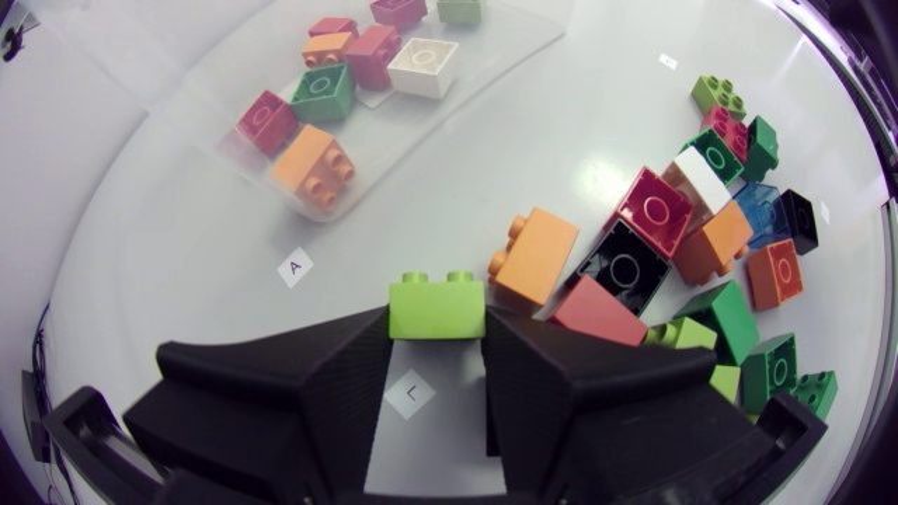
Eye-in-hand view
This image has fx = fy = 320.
As the camera sees it, how much left or right, up or down, and forward or back does the light green brick @ 438,309 need to travel to get to the orange brick @ 525,265? Use inches.
Right 1.1 inches, then up 0.6 inches, then back 0.0 inches.
If the fingers spread to 2 inches, is the orange brick @ 525,265 too wide for them?
No.
Is the measured width of the light green brick @ 438,309 above 2 inches?
No.
